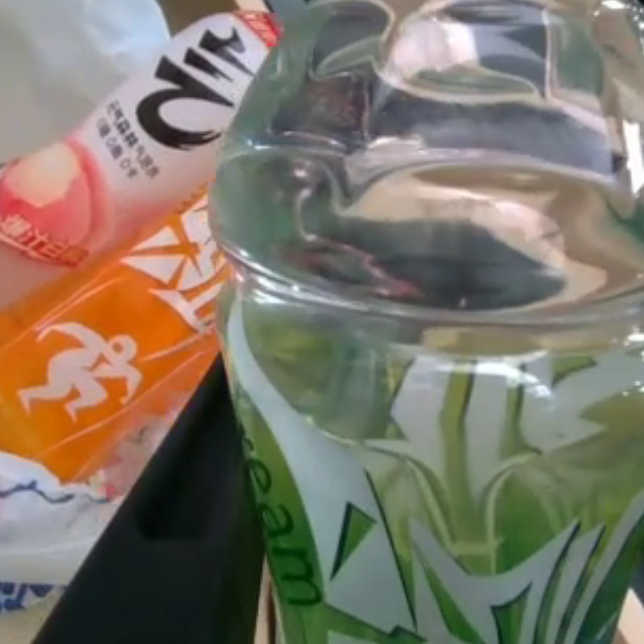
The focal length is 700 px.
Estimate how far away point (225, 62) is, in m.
0.26
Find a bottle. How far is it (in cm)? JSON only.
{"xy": [37, 215], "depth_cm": 27.1}
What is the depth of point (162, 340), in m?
0.22
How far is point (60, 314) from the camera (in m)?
0.22
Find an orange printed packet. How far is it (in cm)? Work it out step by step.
Location: (85, 361)
Opposite edges: (58, 280), (138, 424)
Size in the image = √((138 − 58)² + (424 − 280)²) = 165 px
Real size ≈ 5.4 cm
Depth = focal length × real size ÷ size in the image = 700 × 5.4 ÷ 165 = 22.9 cm
